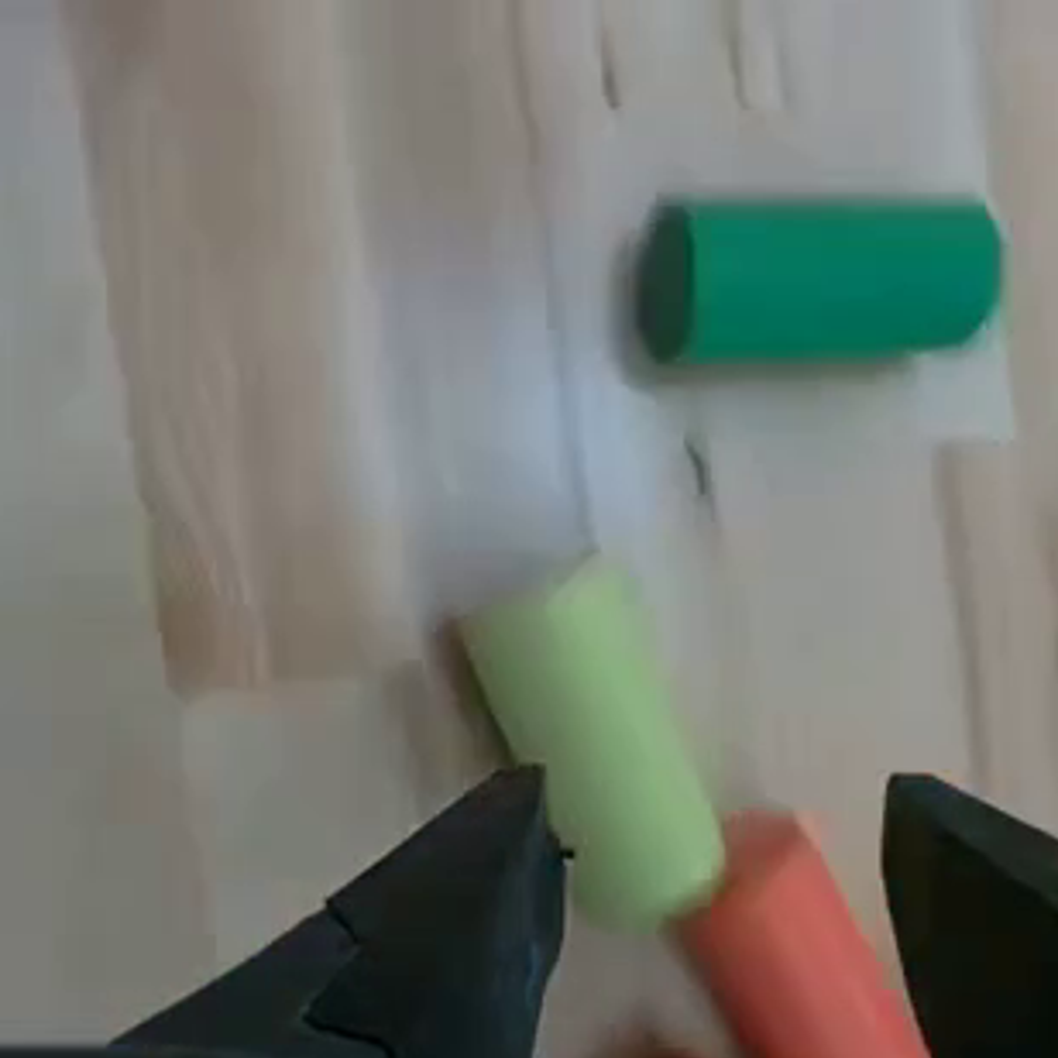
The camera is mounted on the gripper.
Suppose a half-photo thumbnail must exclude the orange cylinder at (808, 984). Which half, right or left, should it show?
left
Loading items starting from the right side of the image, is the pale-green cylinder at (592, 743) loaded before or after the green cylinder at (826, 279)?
after
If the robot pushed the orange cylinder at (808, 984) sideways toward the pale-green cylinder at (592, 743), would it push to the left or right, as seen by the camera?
left
